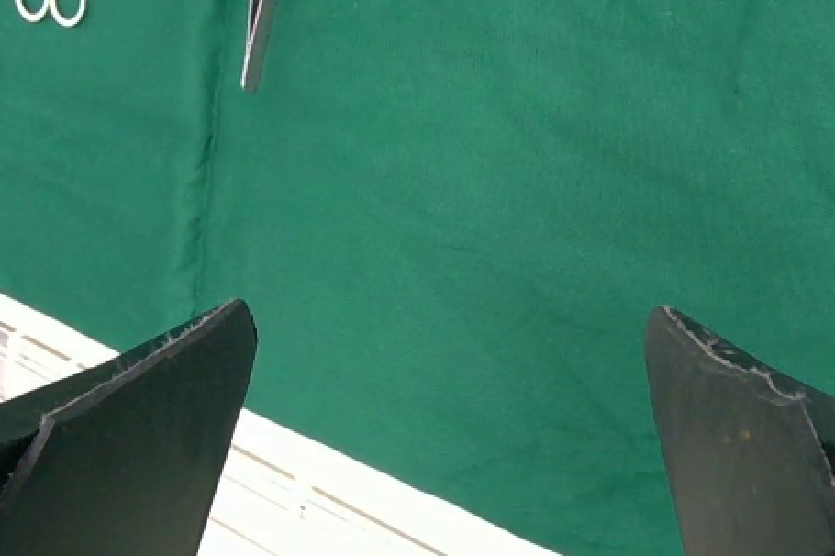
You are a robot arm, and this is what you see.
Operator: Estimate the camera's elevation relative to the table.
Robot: 10.4 in
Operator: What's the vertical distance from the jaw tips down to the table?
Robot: 5.3 in
